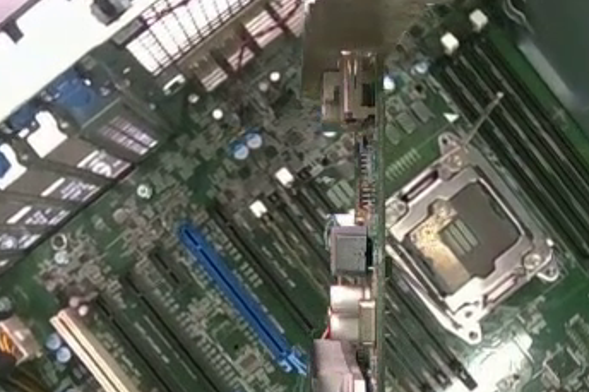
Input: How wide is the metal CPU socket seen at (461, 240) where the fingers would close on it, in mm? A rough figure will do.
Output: approximately 82 mm
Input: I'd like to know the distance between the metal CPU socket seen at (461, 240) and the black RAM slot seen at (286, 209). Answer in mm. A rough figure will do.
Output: approximately 98 mm
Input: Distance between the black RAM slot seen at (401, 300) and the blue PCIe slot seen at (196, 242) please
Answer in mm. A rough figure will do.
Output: approximately 117 mm
